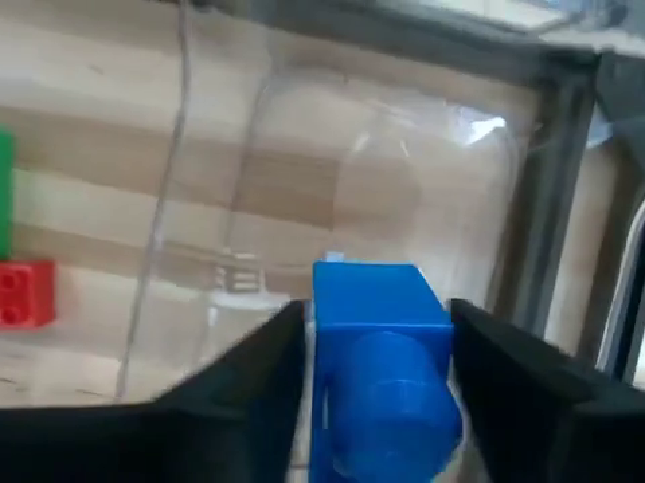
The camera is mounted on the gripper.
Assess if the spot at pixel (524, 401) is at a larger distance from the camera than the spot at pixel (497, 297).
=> no
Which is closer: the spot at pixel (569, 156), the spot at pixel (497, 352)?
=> the spot at pixel (497, 352)
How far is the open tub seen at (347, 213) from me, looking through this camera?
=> 23.5 centimetres
